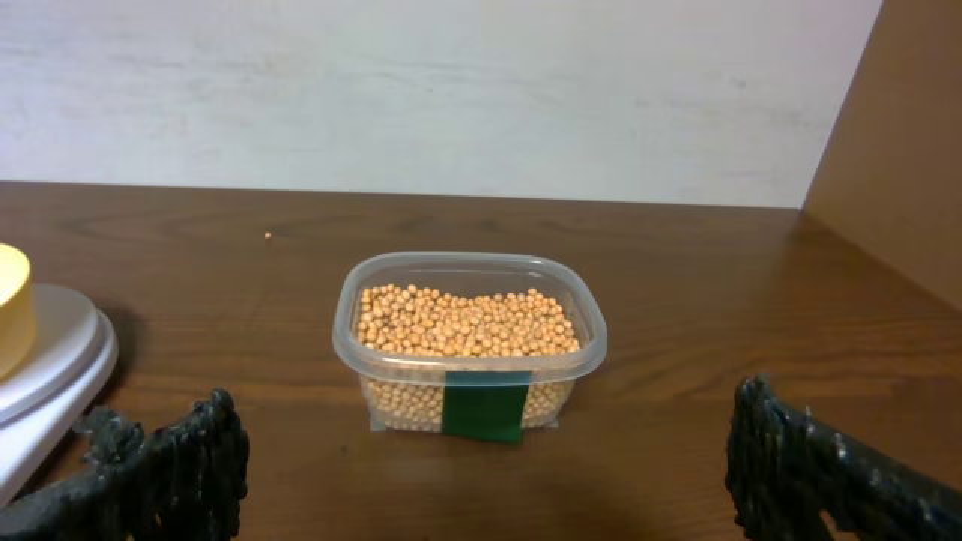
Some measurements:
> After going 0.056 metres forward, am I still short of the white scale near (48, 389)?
Yes.
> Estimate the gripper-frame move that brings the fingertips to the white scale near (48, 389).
Left: 0.235 metres; down: 0.100 metres; forward: 0.139 metres.
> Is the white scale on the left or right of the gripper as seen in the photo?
Left.
